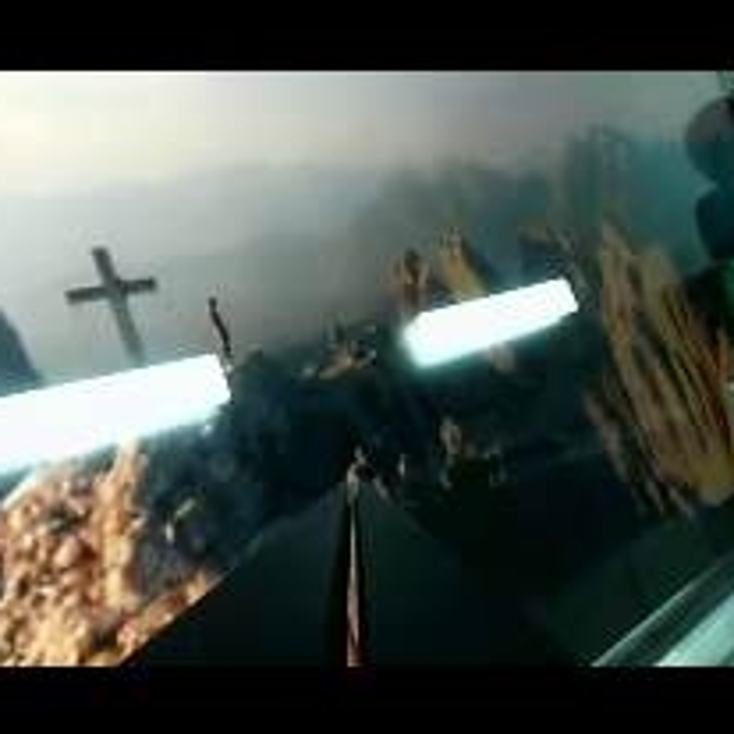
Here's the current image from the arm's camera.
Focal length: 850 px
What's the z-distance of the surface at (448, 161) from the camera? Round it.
Estimated at 71cm.
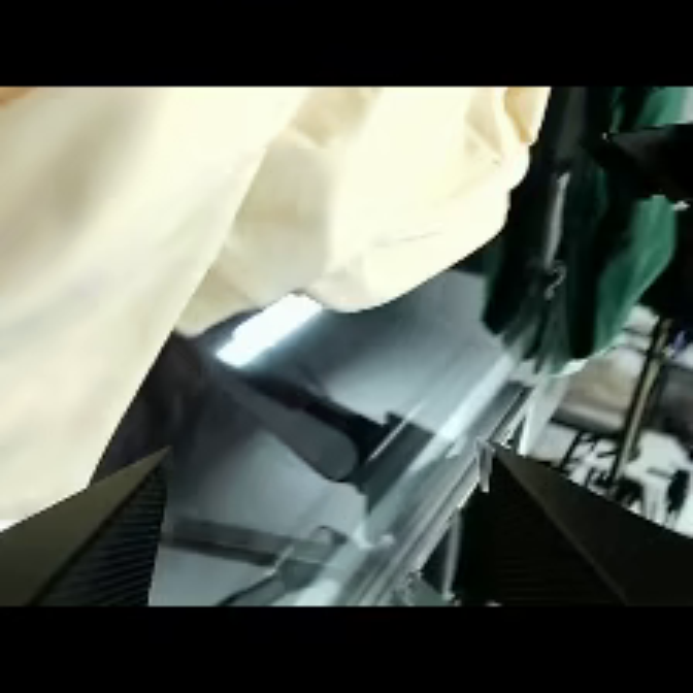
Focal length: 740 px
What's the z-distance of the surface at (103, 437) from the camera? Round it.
Estimated at 26cm.
